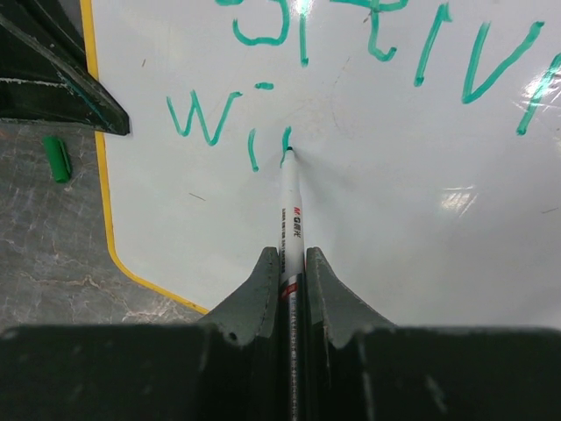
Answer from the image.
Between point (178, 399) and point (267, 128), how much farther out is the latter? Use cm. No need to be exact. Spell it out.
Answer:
Sixteen centimetres.
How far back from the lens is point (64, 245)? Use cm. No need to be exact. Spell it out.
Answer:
Thirty-three centimetres.
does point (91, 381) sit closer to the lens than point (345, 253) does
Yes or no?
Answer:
Yes.
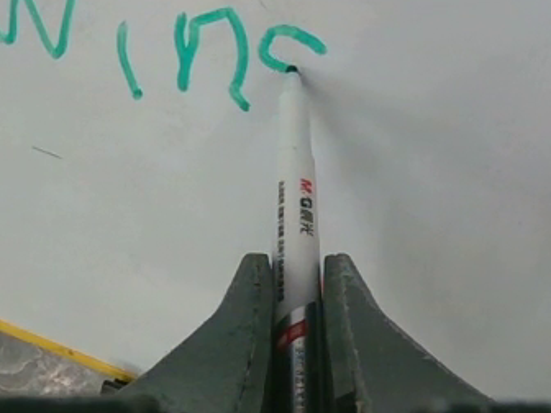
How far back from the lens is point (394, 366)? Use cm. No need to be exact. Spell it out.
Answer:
Nine centimetres.
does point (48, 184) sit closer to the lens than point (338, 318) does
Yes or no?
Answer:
No.
